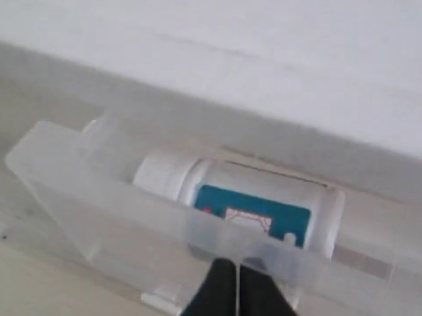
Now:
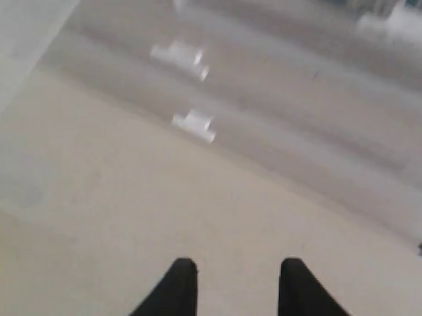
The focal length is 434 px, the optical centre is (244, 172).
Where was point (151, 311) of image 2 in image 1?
on the gripper
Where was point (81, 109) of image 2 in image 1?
[64, 311]
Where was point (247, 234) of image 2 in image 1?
out of view
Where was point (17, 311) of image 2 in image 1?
out of view
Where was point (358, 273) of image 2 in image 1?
out of view
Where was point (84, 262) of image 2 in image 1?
out of view
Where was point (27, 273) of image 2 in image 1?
out of view
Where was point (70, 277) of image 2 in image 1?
out of view
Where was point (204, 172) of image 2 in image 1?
out of view
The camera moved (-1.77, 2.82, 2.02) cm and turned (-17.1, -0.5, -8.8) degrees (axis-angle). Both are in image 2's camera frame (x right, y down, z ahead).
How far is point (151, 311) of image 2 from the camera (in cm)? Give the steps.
In image 1: it moves with the camera, so can't triangulate
Estimated depth ≈ 8.7 cm
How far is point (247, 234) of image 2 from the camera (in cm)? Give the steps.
In image 1: out of view, so can't triangulate
Estimated depth ≈ 28.8 cm
